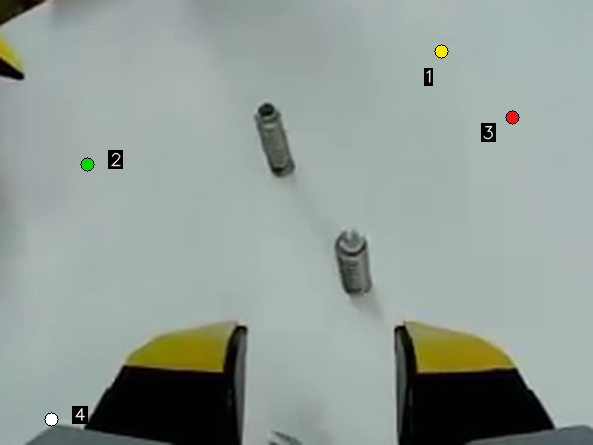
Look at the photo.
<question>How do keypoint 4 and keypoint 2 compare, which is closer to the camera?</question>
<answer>Keypoint 4.</answer>
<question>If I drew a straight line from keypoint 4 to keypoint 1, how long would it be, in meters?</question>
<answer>~0.40 m.</answer>
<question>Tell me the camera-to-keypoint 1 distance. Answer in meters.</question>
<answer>~0.35 m.</answer>
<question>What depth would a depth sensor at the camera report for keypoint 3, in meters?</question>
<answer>~0.31 m.</answer>
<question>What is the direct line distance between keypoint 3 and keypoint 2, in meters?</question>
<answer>~0.33 m.</answer>
